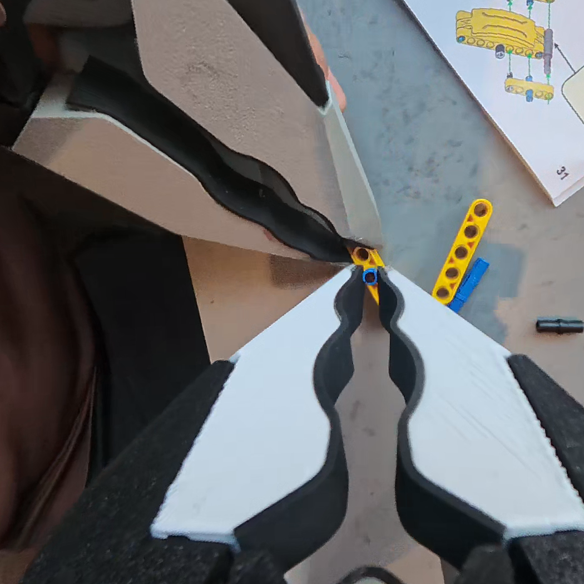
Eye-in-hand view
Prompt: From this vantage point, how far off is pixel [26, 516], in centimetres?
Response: 33.5cm.

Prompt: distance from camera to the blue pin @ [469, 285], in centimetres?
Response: 15.5cm.

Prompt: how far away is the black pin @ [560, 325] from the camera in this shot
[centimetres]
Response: 14.7cm.

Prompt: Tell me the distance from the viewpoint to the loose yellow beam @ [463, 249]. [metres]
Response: 0.156m.

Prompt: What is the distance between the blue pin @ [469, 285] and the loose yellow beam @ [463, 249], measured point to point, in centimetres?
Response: 1.3cm.

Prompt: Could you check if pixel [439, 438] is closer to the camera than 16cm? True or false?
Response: True.

